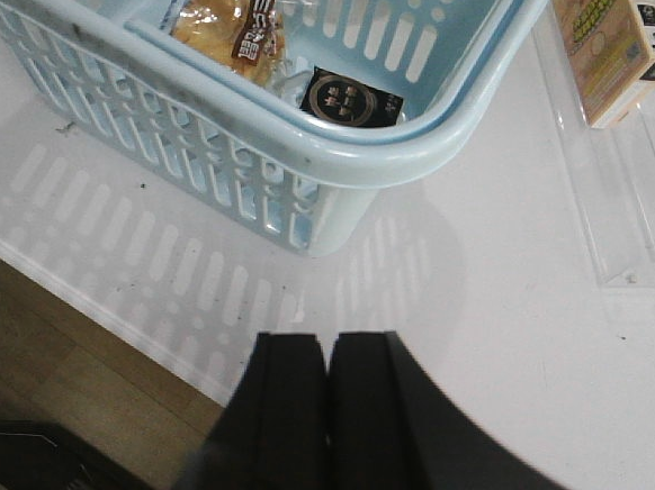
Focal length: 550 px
Estimate the distance from the camera to the surface at x=81, y=286.
=> It's about 0.363 meters away.
Are the camera and the surface at x=521, y=94 more than 0.3 meters apart?
=> Yes.
checking depth order, the surface at x=365, y=444 or the surface at x=597, y=362 nearer the camera?
=> I'd say the surface at x=365, y=444.
The surface at x=324, y=181 is how far from the camera?
=> I'd say 0.221 meters.
Estimate how far from the lens the surface at x=240, y=441 is.
=> Looks like 0.080 meters.
What distance is the surface at x=243, y=413 from the camera at?
=> About 0.088 meters.
